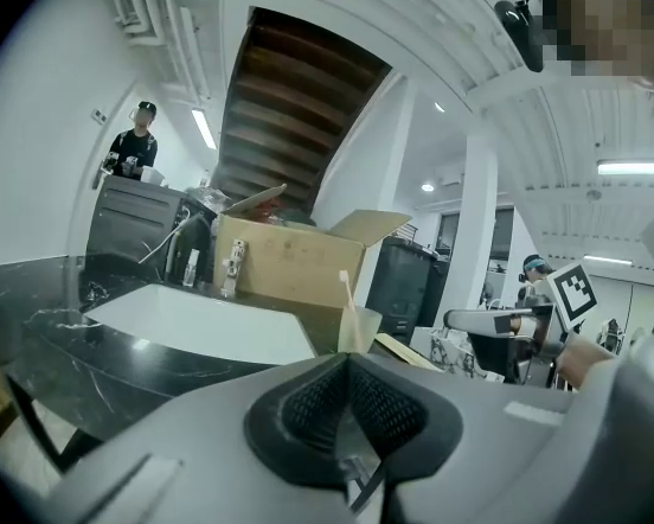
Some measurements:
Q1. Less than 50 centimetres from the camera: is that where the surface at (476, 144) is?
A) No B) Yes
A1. A

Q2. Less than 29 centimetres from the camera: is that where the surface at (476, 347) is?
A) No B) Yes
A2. B

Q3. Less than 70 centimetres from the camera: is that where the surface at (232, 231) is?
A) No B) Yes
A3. B

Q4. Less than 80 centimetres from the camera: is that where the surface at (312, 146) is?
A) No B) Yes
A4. A

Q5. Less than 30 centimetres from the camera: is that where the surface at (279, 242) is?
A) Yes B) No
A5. B

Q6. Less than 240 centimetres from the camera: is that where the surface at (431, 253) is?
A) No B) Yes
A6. B

